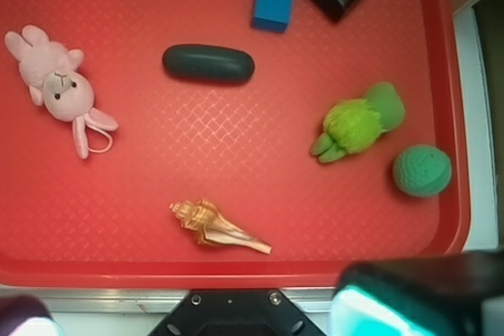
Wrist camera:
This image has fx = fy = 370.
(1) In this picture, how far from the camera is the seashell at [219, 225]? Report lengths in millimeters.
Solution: 270
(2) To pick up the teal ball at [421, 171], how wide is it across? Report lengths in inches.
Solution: 1.6
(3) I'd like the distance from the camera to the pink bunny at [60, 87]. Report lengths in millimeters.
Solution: 257
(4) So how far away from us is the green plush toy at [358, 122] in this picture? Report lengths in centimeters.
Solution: 26.4
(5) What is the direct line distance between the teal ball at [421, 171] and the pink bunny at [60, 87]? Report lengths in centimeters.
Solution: 26.8
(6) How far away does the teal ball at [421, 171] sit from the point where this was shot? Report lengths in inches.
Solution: 10.4
